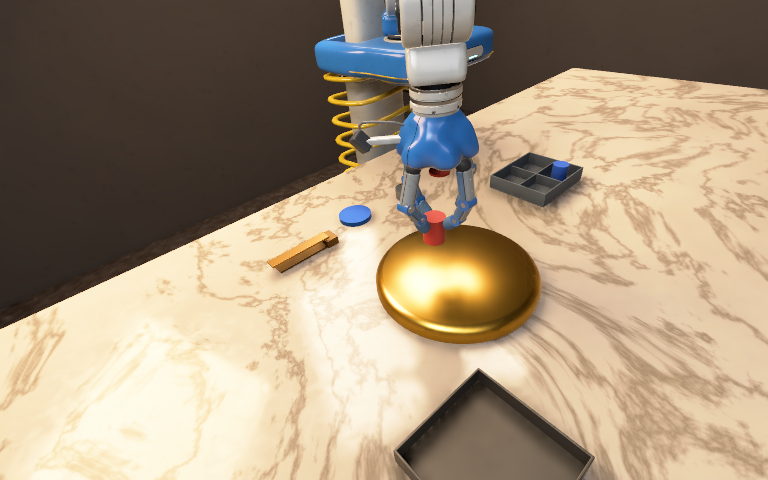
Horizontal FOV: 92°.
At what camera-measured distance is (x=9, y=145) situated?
1590 mm

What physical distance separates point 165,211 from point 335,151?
1169mm

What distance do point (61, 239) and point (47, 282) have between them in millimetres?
242

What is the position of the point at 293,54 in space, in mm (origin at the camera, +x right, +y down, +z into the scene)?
(-539, -1105, 2220)

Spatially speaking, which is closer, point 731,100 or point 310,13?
point 731,100

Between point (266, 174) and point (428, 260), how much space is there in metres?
2.04

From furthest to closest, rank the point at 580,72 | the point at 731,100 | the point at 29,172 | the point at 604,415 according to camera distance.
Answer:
the point at 29,172, the point at 580,72, the point at 731,100, the point at 604,415

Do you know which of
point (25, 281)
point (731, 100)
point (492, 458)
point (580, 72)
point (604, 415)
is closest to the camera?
point (492, 458)

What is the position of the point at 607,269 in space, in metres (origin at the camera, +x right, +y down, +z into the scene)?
(0.357, 0.047, 0.596)

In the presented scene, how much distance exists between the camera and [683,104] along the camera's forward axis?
3.614 ft

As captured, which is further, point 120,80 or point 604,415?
point 120,80

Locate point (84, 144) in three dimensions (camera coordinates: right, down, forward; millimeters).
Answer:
(-1408, -449, 1752)

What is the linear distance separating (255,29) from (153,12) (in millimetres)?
487

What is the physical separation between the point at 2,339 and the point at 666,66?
2.97m

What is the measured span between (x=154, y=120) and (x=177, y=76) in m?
0.25

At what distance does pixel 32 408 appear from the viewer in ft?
1.62

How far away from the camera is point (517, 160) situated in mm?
859

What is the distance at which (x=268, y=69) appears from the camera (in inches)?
85.08

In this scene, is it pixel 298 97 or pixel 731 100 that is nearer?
pixel 731 100

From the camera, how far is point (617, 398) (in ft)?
1.41

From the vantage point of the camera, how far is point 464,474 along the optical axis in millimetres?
381

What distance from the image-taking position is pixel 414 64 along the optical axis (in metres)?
0.39

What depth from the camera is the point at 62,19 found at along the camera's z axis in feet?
5.05
